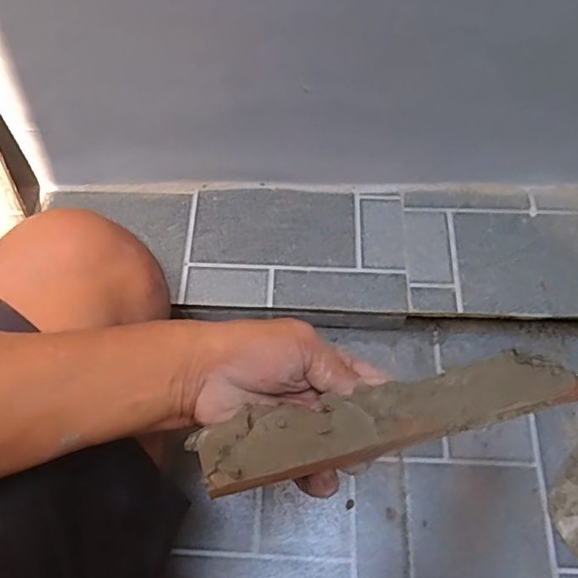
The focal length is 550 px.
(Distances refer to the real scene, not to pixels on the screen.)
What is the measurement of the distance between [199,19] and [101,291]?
252 mm

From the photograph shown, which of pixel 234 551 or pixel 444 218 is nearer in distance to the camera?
pixel 234 551

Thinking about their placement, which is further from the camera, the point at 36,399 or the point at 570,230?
the point at 570,230

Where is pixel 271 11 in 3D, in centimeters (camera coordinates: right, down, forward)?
(-1.5, -24.6, 47.5)

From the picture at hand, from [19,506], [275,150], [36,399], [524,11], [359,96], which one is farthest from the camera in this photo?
[275,150]

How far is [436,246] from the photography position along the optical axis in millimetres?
654

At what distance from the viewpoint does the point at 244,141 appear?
0.62 metres

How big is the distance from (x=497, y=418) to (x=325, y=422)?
106 millimetres

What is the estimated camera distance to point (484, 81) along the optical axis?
0.55 m

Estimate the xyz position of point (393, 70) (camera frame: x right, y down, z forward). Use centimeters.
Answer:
(10.5, -22.0, 54.8)

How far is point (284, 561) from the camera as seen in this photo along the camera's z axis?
58.3 centimetres

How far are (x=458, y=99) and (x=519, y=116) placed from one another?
70 millimetres

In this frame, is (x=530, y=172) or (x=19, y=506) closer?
(x=19, y=506)

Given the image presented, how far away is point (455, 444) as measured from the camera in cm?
63.0

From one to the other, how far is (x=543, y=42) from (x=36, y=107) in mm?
507

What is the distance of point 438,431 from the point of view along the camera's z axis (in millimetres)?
333

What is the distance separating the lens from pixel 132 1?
438 millimetres

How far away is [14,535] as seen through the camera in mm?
353

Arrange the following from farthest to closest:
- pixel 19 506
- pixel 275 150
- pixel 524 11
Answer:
pixel 275 150
pixel 524 11
pixel 19 506

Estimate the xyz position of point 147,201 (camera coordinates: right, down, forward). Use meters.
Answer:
(-0.178, -0.111, 0.680)

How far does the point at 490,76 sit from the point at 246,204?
0.30 meters

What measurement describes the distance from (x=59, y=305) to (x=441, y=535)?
17.77 inches

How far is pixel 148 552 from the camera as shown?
1.347 feet
